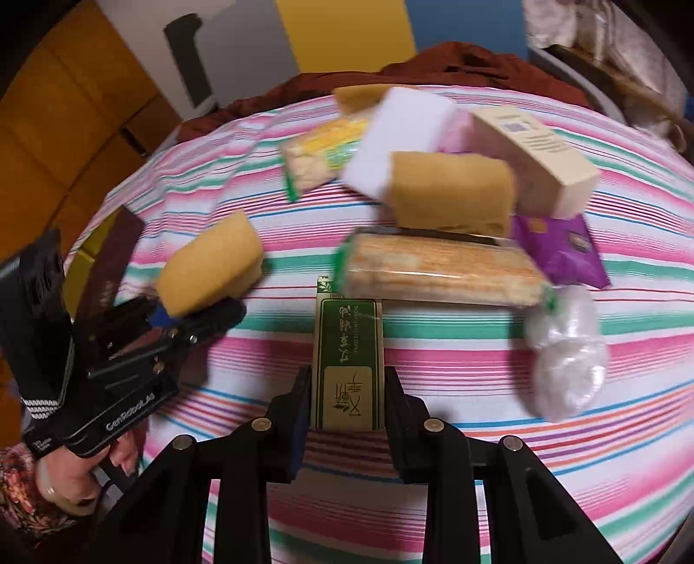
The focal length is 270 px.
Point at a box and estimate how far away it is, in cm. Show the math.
Position in the image: (348, 333)
Opposite edges: (313, 353), (382, 353)
Size in pixels = 382 - 313 = 69 px
Actual size ≈ 2.9 cm
Distance from the camera = focal length × actual size / size in pixels = 270 × 2.9 / 69 = 11.3 cm
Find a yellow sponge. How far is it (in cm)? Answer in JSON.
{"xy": [220, 263], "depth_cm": 13.9}
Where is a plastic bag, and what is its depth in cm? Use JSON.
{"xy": [562, 329], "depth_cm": 9.1}
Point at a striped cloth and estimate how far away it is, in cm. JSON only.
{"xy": [358, 508], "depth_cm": 10.6}
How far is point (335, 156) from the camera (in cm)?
19.2
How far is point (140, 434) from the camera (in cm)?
15.2
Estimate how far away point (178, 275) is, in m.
0.13
